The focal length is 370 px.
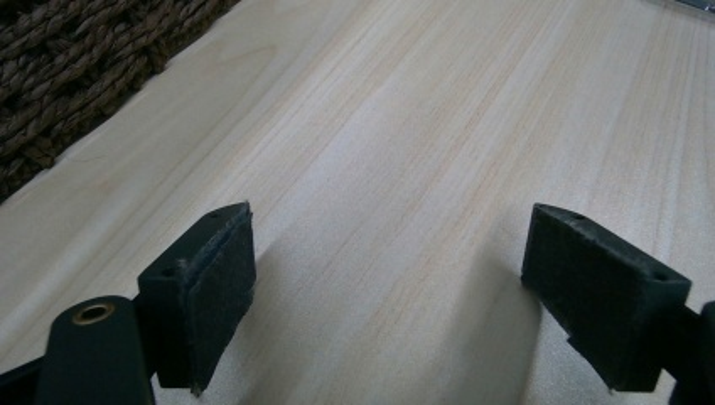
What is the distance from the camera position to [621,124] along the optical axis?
0.433 feet

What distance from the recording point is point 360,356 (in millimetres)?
95

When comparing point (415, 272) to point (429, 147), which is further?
point (429, 147)

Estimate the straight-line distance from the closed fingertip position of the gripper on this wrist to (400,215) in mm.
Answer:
5

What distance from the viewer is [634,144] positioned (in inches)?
5.04

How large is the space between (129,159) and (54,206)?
26 mm

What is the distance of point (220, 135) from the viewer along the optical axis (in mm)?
128

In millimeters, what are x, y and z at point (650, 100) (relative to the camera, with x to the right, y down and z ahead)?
(111, -39, 138)

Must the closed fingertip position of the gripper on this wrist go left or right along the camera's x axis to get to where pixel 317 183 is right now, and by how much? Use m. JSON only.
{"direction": "left", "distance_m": 0.023}

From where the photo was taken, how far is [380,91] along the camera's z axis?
5.48 inches

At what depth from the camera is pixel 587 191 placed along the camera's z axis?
4.67 inches

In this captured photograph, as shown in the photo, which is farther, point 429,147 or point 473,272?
point 429,147

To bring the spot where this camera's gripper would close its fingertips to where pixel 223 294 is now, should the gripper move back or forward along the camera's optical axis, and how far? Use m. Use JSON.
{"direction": "back", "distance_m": 0.039}

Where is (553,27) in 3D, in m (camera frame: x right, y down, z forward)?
(0.085, -0.076, 0.157)

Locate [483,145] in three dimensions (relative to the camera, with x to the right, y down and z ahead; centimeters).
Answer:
(4.4, -2.0, 12.7)

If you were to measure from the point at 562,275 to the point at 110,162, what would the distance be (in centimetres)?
13.7

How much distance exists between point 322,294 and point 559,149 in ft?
0.310

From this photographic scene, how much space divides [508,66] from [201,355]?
0.476 feet

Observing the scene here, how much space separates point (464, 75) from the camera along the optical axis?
0.471 ft

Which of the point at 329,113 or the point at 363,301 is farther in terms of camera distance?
the point at 329,113

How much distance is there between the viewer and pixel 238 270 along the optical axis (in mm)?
82

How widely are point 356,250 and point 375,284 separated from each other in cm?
1.1

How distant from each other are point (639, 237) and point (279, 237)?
110 mm

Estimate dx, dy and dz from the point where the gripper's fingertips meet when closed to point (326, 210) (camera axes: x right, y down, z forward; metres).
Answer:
(-0.019, -0.005, 0.002)

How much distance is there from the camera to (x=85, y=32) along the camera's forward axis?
113mm
